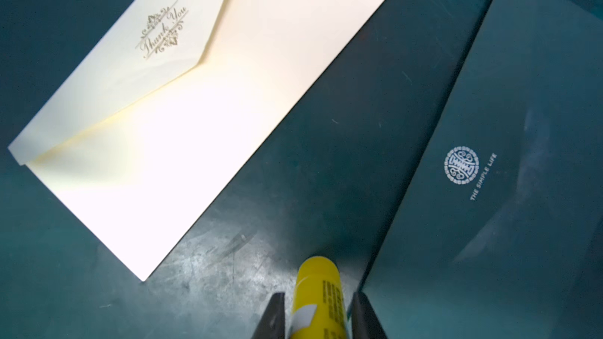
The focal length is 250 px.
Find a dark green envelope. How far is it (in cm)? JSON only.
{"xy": [476, 267], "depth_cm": 15.1}
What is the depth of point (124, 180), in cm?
15.0
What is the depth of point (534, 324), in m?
0.151
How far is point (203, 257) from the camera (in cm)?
15.1
